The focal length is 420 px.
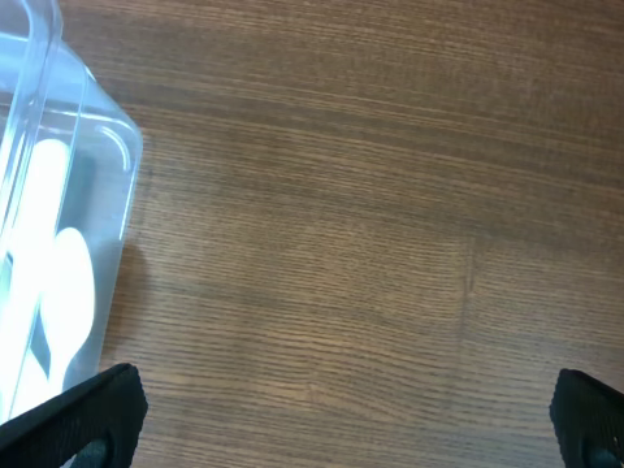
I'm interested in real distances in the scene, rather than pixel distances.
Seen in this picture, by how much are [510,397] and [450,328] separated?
0.048 metres

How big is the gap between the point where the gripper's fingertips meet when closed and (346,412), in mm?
135

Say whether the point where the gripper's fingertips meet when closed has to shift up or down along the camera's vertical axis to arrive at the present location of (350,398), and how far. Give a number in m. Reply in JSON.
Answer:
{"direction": "down", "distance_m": 0.051}

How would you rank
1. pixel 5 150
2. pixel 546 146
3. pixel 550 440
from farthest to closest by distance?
pixel 546 146, pixel 550 440, pixel 5 150

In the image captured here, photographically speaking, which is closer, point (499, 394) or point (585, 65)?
point (499, 394)

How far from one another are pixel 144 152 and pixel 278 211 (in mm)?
81

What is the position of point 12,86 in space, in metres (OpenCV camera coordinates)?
(-0.158, -0.078, 0.235)

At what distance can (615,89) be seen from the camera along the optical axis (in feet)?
0.774

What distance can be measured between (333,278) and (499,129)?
0.129 meters

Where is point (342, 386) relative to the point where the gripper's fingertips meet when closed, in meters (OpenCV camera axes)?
(0.008, 0.045, 0.124)

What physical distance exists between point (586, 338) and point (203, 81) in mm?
257

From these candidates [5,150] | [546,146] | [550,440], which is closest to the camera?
[5,150]

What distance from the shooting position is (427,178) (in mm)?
232

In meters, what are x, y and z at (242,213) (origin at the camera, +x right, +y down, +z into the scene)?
(-0.037, -0.011, 0.233)

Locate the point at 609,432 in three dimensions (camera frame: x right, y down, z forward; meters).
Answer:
(0.053, 0.036, 0.071)

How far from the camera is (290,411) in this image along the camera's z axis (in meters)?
0.218

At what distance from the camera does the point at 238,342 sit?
22.3 cm

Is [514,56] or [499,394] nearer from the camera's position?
[499,394]

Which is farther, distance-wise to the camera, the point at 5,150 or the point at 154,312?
the point at 154,312

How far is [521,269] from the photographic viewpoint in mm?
223

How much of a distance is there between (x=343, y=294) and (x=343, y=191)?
56 millimetres

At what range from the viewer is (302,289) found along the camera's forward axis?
0.741 ft

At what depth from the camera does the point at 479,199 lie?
0.753ft

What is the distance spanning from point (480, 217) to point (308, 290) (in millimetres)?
103

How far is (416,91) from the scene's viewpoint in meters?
0.239

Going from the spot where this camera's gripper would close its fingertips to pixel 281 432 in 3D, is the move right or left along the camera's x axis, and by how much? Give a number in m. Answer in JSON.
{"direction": "left", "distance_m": 0.023}

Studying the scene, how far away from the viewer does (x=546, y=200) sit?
22.8cm
